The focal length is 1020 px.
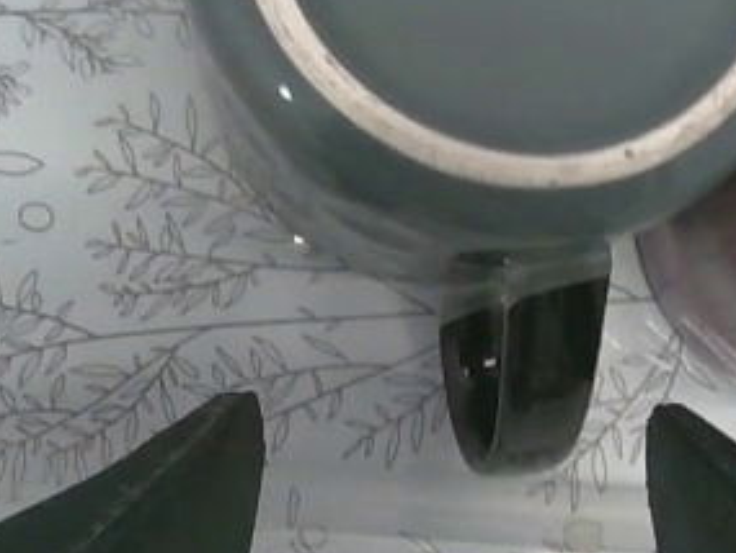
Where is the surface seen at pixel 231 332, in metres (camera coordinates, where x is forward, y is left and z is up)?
(0.205, 0.027, -0.011)

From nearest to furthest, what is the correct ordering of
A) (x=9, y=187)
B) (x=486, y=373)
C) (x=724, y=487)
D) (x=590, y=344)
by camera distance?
(x=724, y=487), (x=590, y=344), (x=486, y=373), (x=9, y=187)

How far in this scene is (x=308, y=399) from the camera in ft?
0.674

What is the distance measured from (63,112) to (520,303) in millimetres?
112

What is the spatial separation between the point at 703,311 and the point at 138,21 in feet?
0.403

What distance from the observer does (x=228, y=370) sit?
205mm

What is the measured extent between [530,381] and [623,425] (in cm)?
7.8

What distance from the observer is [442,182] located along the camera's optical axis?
0.117m

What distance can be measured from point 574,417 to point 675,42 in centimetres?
5.5

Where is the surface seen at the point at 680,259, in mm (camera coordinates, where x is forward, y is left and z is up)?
(186, -59, 3)

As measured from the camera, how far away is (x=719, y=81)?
0.389 feet

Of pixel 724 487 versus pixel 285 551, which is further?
pixel 285 551

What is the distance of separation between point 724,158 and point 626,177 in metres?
0.014

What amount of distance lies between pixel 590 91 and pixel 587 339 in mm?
34

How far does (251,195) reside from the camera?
205 mm

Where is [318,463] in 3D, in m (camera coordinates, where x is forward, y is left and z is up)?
(0.206, 0.010, -0.038)

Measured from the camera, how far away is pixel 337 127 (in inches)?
4.58

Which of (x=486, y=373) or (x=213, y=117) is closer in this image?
(x=486, y=373)

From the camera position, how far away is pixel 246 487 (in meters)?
0.151

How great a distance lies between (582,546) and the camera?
0.209 metres

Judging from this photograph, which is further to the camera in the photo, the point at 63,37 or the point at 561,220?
the point at 63,37

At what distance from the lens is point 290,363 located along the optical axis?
20.5 centimetres

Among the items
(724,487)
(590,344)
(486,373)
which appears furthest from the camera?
(486,373)
